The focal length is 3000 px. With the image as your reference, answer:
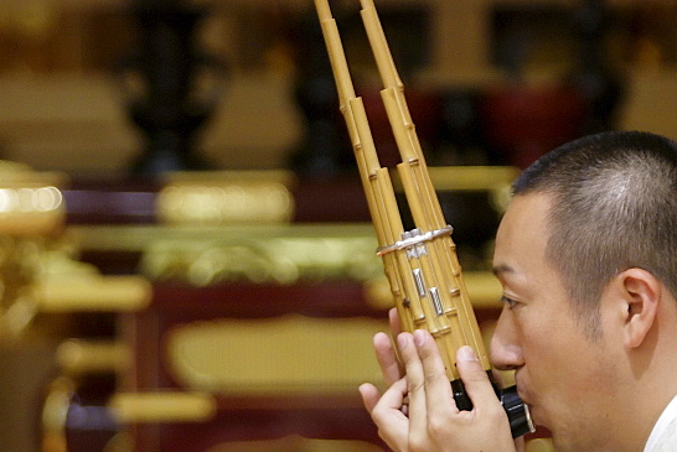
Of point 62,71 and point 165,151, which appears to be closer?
point 165,151

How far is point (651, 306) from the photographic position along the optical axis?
2554 mm

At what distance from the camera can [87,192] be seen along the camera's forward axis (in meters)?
5.10

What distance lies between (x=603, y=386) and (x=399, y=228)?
0.23 metres

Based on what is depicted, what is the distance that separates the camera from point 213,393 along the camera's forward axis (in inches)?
191

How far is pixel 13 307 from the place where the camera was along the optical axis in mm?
5192

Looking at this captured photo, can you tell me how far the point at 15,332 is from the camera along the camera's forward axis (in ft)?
17.0

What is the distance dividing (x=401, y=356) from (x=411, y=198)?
142 mm

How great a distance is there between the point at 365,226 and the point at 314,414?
394 millimetres

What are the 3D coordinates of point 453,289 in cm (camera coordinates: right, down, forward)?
(10, 6, 266)

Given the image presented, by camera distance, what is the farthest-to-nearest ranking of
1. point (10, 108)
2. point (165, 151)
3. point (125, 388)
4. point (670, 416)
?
1. point (10, 108)
2. point (165, 151)
3. point (125, 388)
4. point (670, 416)

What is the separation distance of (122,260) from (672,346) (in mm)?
2735

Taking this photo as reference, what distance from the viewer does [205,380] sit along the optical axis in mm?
4873

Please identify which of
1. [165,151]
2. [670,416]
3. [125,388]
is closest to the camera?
[670,416]

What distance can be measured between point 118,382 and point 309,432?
793 mm

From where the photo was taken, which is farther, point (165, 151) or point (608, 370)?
point (165, 151)

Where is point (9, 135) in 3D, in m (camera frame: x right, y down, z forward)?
(-0.83, -0.23, 7.57)

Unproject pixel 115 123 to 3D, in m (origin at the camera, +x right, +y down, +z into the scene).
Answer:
(-0.56, -0.26, 7.57)

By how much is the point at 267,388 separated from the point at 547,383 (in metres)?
2.27

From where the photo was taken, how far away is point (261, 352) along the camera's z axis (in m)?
4.93

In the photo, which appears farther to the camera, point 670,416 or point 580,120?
point 580,120

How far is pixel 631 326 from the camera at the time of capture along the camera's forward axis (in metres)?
2.57

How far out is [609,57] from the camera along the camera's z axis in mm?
7470
